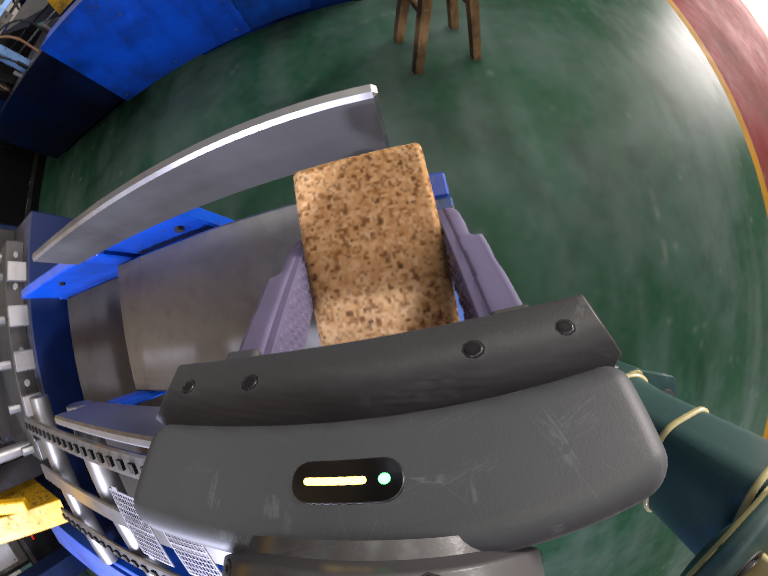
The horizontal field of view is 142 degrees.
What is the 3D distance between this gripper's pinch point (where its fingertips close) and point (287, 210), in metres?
0.207

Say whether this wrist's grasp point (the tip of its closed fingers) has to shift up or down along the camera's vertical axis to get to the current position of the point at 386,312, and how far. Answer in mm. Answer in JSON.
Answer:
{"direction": "down", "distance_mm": 33}

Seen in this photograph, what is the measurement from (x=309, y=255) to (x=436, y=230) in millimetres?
56

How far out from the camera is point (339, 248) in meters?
0.132

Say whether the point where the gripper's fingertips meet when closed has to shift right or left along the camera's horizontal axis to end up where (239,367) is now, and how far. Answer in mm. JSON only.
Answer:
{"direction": "left", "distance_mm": 32}

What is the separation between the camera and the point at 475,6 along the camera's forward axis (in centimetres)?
75.0

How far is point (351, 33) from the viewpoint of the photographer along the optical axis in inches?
44.19

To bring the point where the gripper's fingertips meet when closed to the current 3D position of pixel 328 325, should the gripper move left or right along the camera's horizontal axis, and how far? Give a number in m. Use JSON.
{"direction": "left", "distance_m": 0.020}

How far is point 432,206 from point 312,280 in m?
0.061

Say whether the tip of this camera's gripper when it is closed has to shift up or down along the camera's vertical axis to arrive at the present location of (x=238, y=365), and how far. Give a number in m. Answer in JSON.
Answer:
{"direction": "down", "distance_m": 0.043}

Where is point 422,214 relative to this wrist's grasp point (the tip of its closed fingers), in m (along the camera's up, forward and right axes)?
(0.008, -0.023, 0.021)

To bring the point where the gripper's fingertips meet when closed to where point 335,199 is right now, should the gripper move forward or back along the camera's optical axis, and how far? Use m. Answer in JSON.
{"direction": "back", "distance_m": 0.018}

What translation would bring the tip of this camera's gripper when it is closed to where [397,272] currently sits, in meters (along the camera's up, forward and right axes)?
(-0.017, -0.022, 0.010)

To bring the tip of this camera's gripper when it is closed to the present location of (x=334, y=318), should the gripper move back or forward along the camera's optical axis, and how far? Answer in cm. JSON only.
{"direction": "back", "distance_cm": 1.9}

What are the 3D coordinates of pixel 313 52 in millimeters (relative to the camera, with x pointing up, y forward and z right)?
(1112, 1142, -333)

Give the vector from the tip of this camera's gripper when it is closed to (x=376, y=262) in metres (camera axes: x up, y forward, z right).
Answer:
(-0.012, -0.021, 0.001)

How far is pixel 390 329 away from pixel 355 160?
0.252ft

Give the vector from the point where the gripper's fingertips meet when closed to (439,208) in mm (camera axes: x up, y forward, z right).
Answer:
(79, 235, 76)

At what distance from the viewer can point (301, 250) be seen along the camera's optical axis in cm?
14.0

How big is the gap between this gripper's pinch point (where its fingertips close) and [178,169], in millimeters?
164
